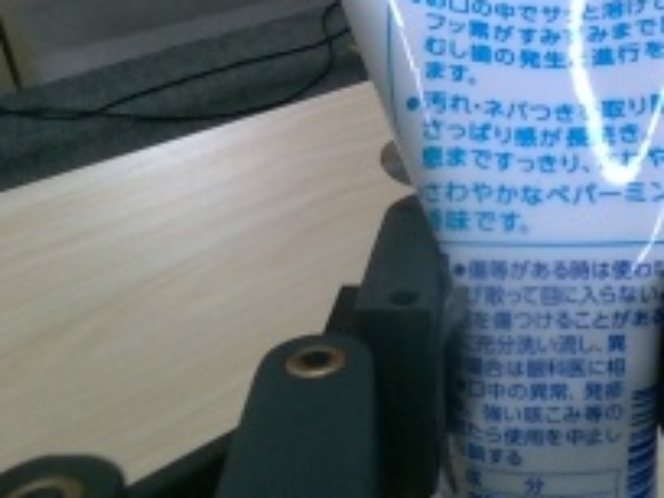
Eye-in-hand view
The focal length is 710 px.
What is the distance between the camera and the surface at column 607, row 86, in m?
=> 0.078 meters.
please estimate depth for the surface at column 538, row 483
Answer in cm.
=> 8.5 centimeters.
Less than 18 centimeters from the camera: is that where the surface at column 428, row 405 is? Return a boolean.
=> True
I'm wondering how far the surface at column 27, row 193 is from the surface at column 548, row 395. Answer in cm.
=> 36.5 centimeters.
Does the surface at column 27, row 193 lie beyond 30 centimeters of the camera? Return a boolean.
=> True
